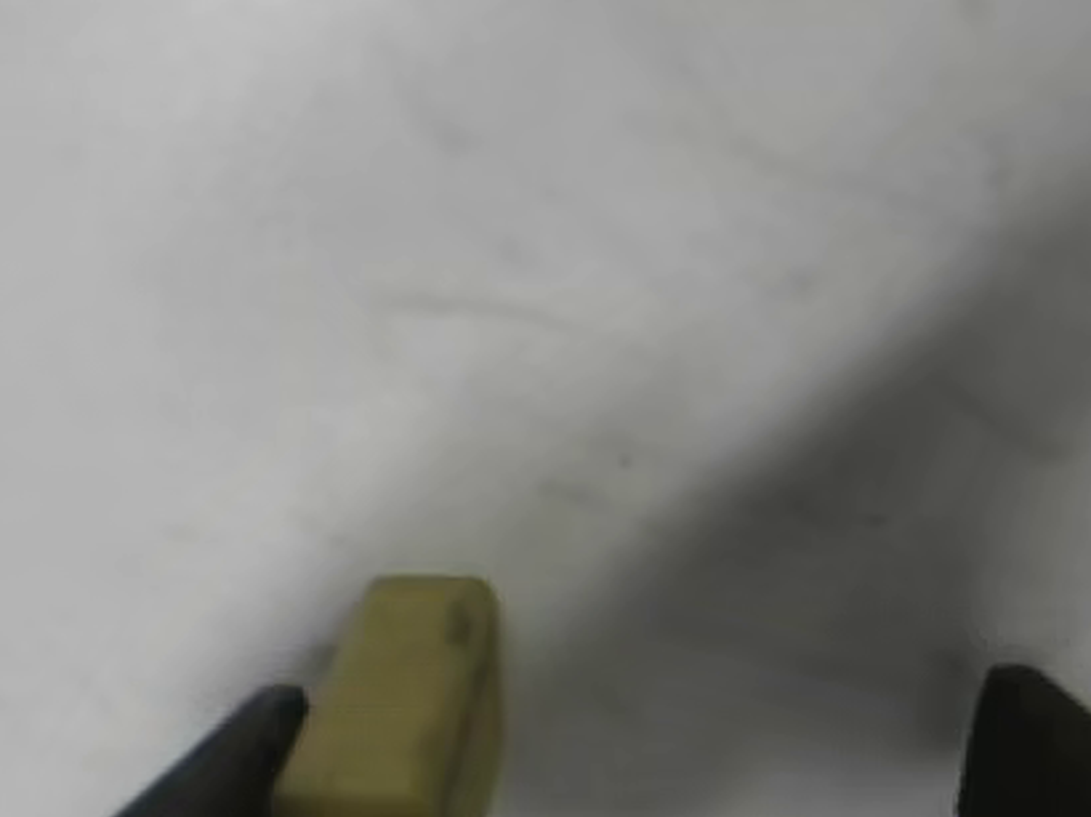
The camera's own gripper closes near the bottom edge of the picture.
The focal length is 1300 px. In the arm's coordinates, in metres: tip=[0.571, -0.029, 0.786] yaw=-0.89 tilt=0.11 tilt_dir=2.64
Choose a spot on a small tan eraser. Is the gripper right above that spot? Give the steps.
Small tan eraser: pixel (395, 778)
Where the gripper would land: (659, 712)
Error right in the image ≈ -0.018 m
Error up in the image ≈ 0.014 m (measured parallel to the ground, though from here the point appears below the landing spot)
Image right, in the arm's axes = (cos(yaw), sin(yaw)) = (cos(-0.89), sin(-0.89)) = (0.629, -0.777)
Image up, in the arm's axes = (-sin(yaw), cos(yaw)) = (0.777, 0.629)
Move = error right * image right + error up * image up = -0.018 * (0.629, -0.777) + 0.014 * (0.777, 0.629) = (0.000, 0.023) m
Goal = tip + move = (0.571, -0.029) + (0.000, 0.023) = (0.571, -0.006) m
Distance to move = sqrt(0.000^2 + 0.023^2) = 0.023 m
Lined up (within 0.02 m)? 0.023 >= 0.02, so no
